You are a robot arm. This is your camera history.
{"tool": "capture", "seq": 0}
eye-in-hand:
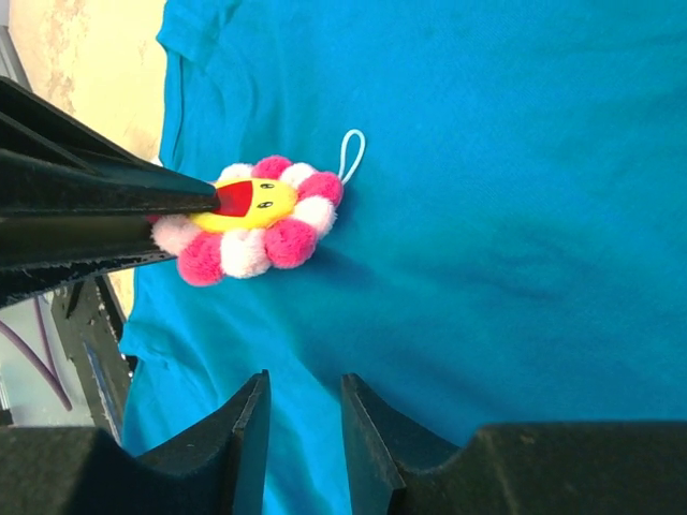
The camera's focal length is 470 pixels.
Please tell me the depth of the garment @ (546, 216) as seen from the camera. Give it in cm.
13.0
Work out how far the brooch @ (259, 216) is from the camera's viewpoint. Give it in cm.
14.8
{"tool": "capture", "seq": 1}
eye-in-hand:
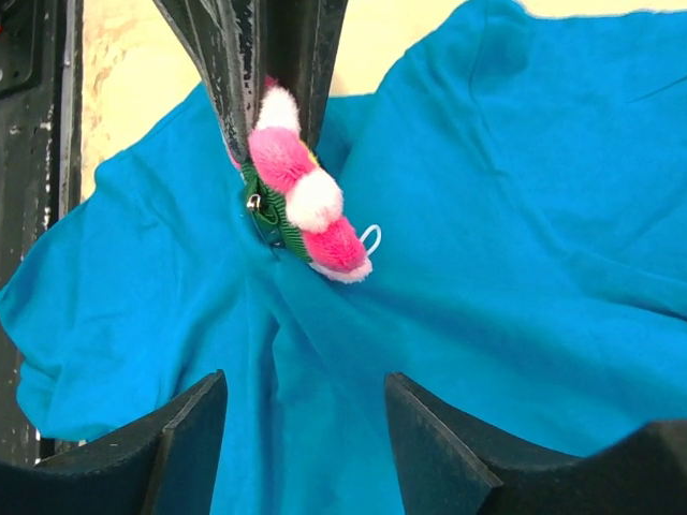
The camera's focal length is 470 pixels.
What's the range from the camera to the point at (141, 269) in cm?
28.0
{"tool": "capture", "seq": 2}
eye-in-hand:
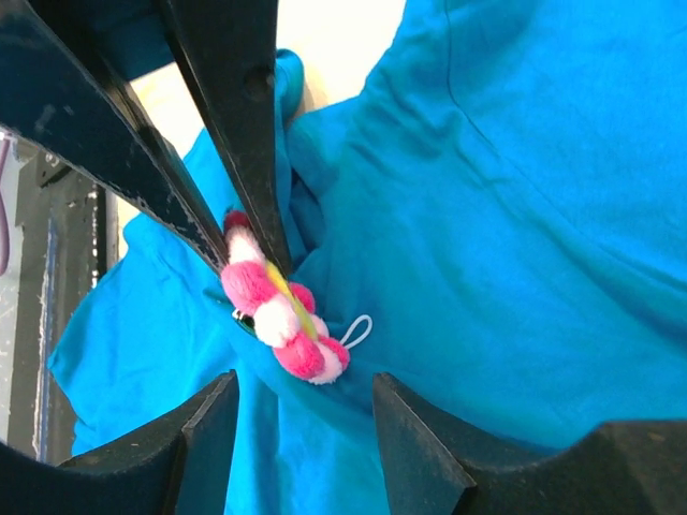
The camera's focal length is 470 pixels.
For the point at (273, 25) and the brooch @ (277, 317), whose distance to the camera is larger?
brooch @ (277, 317)
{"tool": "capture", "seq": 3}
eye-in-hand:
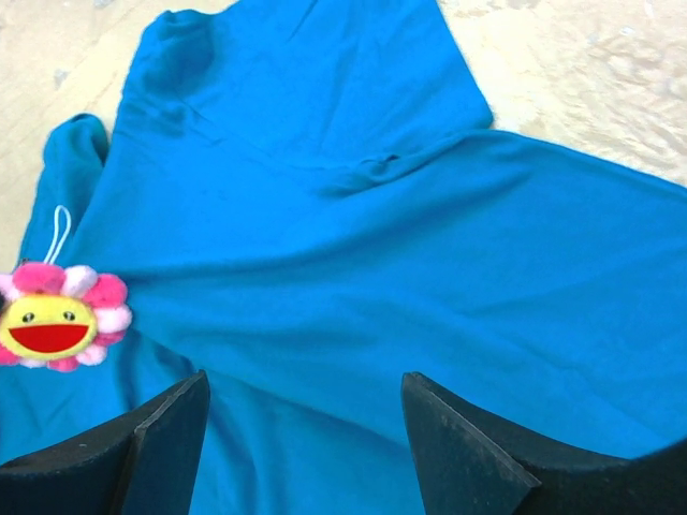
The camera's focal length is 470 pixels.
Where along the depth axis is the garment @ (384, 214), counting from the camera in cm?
25.5
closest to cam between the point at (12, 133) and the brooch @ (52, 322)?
brooch @ (52, 322)
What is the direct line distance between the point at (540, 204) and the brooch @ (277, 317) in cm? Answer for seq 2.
11.1
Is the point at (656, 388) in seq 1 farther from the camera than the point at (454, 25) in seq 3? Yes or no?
No
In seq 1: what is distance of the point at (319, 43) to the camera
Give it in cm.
11.2
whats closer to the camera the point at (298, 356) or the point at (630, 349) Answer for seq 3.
point at (630, 349)
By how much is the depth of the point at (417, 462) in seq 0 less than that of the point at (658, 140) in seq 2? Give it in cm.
9.6
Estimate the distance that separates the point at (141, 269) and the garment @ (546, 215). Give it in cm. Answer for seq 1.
23.0
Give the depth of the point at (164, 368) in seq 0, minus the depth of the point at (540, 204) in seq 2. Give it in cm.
12.1
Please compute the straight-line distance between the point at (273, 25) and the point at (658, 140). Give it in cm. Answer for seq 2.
14.4
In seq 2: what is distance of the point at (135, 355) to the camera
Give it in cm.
28.9
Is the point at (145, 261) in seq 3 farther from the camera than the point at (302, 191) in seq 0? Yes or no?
Yes
